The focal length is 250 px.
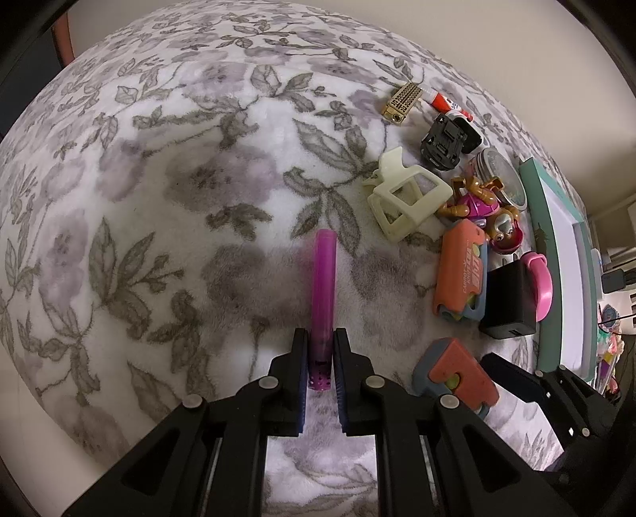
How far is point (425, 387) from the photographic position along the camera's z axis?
0.393ft

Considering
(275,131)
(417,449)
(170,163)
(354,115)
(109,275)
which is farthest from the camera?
(354,115)

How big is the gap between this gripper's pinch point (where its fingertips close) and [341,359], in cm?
3.9

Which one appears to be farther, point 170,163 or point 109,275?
point 170,163

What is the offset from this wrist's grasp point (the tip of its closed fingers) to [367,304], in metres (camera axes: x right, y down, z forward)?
(0.029, -0.017, 0.006)

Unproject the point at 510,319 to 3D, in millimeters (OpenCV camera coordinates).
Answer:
(131, 31, 125)

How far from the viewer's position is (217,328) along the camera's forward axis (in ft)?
0.380

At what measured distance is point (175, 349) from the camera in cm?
10.8

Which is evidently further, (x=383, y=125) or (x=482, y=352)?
(x=383, y=125)

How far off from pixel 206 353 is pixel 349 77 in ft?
0.894

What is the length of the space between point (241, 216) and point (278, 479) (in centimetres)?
15.3

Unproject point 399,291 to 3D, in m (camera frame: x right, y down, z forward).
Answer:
(0.050, 0.011, 0.143)

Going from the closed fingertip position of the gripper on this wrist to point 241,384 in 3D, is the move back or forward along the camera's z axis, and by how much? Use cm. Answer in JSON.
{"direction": "back", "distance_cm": 1.9}

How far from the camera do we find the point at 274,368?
90 millimetres

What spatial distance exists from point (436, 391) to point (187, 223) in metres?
0.173

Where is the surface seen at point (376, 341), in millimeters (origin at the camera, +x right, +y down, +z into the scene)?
(34, 39, 133)

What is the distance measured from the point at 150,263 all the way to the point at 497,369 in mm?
233

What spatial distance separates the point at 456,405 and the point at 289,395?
56 mm

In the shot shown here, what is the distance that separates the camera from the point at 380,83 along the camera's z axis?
198mm

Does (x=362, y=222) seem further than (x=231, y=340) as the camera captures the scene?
Yes

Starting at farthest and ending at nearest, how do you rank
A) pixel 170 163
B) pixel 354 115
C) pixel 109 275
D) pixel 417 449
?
1. pixel 354 115
2. pixel 170 163
3. pixel 109 275
4. pixel 417 449

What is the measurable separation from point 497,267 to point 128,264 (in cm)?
27.3

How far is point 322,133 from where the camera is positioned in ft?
0.527

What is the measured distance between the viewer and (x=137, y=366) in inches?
3.92

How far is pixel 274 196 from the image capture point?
0.140 meters

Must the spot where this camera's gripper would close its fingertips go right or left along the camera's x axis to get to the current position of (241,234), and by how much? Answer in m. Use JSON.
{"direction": "left", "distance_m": 0.042}

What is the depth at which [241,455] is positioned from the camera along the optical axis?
47 millimetres
